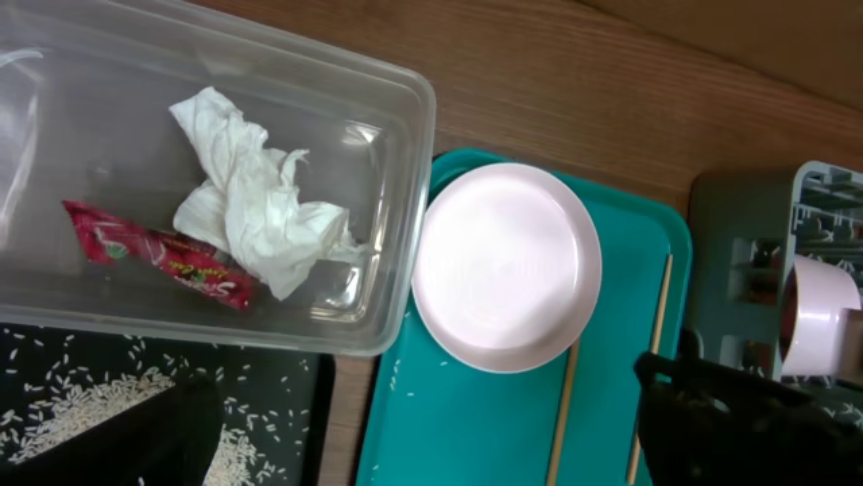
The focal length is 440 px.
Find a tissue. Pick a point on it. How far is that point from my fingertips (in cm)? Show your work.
Where the fingertips would meet: at (429, 400), depth ≈ 9.5 cm
Tissue: at (240, 213), depth ≈ 30.0 cm
Ahead = object depth - fingertip depth = 30.0 - 9.5 = 20.5 cm
Right of the fingertips ≈ -13.2 cm
Down from the fingertips ≈ -5.5 cm
Total distance = √(ahead² + right² + down²) = √(20.5² + (-13.2)² + (-5.5)²) = 25.0 cm
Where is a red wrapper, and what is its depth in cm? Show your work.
Position in the image: (112, 238)
Edges: (76, 228), (254, 286)
Size in the image = √((254 - 76)² + (286 - 228)²) = 187 px
Real size ≈ 12.9 cm
Distance = focal length × real size / size in the image = 440 × 12.9 / 187 = 30.4 cm
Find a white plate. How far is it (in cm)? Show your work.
Position in the image: (507, 274)
Edges: (487, 370), (530, 166)
Size in the image = √((530 - 487)² + (370 - 166)²) = 208 px
Real size ≈ 18.7 cm
Distance = focal length × real size / size in the image = 440 × 18.7 / 208 = 39.6 cm
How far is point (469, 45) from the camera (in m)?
0.405
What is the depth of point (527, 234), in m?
0.412
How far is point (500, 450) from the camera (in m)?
0.408
